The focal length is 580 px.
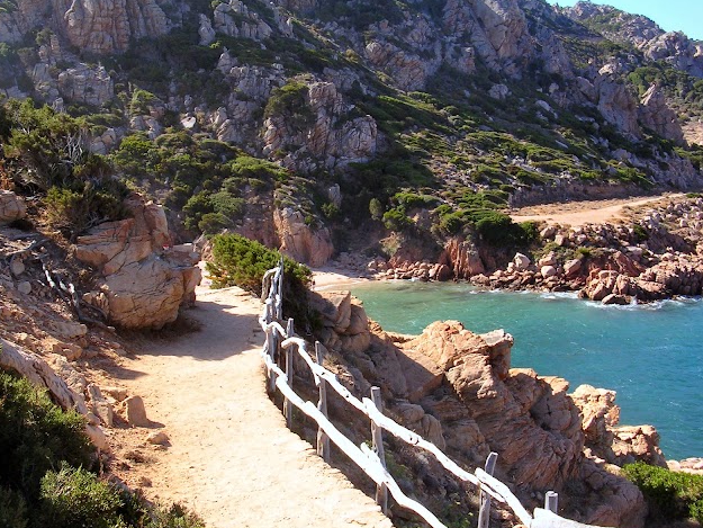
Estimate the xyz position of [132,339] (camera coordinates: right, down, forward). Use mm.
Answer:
(-4426, 1521, 11726)

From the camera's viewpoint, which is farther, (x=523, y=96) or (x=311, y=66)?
(x=523, y=96)

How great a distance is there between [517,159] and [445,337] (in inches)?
1790

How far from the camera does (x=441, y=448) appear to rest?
11.2 m

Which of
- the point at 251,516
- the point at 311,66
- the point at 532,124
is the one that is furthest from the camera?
the point at 532,124

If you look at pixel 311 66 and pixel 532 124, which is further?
pixel 532 124

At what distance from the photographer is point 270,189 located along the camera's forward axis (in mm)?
42979

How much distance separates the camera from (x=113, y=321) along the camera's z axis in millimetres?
11617

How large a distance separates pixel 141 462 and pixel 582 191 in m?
53.1

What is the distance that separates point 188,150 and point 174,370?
37.0m

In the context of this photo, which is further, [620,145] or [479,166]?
[620,145]

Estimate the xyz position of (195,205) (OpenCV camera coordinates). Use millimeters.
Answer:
(-10906, -4080, 40564)

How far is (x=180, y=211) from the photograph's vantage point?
40.8m

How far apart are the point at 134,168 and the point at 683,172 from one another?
6033 centimetres

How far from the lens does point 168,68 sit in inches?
2036

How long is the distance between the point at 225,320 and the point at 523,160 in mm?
47570

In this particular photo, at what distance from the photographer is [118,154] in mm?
42445

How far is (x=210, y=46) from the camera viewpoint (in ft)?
173

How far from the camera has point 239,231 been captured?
39218 mm

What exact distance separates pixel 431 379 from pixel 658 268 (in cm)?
3063

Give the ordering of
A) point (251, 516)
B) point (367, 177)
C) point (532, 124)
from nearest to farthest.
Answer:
point (251, 516)
point (367, 177)
point (532, 124)

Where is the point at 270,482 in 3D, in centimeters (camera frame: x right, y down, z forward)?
(-93, 249, 664)

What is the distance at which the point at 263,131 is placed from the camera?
157 ft
